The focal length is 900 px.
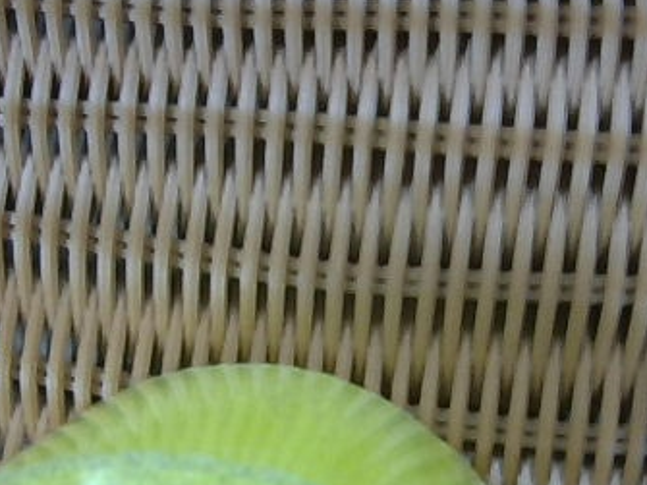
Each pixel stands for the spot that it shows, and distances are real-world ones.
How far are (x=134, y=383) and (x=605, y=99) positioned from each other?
0.097 meters

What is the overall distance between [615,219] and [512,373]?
0.032 meters

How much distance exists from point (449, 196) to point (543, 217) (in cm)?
1.7

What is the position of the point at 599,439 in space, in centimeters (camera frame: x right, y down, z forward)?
(4.8, 3.4, 15.4)

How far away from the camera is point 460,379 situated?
157 mm

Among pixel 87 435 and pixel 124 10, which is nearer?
pixel 87 435

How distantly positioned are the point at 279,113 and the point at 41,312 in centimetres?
5.8

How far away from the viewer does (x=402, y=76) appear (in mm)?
153

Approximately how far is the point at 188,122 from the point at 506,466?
0.272 ft

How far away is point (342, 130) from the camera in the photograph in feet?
0.506

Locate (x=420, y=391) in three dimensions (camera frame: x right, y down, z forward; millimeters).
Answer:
(18, 27, 162)

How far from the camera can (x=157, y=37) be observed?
0.162 metres

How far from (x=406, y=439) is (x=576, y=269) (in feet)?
0.134

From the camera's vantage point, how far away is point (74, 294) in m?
0.167

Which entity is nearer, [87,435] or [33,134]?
[87,435]

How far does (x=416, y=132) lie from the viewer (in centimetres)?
15.3

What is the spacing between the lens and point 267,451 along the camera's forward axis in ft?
0.420

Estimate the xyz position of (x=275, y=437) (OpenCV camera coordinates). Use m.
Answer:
(-0.007, 0.029, 0.132)

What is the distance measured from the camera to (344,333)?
0.527 feet

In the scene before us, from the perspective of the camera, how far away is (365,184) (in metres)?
0.155

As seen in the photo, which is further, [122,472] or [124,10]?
[124,10]
